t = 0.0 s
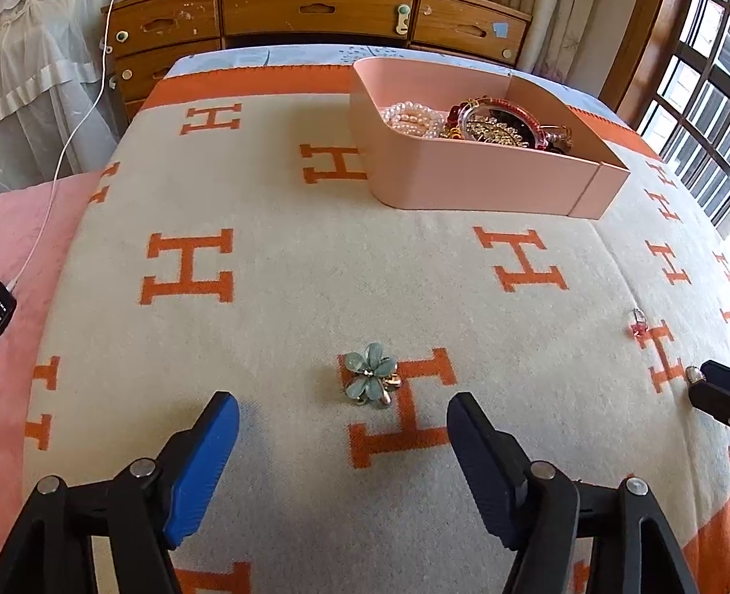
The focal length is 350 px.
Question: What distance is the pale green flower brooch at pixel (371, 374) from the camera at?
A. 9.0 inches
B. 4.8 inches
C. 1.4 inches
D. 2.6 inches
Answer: B

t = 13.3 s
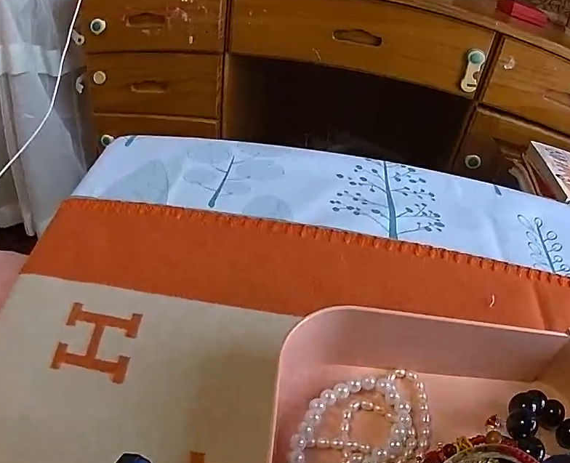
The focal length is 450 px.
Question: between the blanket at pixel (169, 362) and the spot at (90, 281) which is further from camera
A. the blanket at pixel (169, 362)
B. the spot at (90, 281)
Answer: B

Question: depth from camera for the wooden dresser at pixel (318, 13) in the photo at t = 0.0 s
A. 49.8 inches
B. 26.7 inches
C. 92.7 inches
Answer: B

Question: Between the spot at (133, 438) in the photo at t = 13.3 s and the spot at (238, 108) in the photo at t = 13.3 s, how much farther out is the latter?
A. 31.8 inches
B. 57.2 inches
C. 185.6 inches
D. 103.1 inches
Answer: A

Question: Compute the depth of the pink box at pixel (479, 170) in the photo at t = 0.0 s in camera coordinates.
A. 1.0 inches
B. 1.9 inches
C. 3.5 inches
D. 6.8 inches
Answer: D

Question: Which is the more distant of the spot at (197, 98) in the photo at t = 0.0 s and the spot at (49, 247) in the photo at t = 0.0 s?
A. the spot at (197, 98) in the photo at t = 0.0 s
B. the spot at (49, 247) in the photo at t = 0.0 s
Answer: B

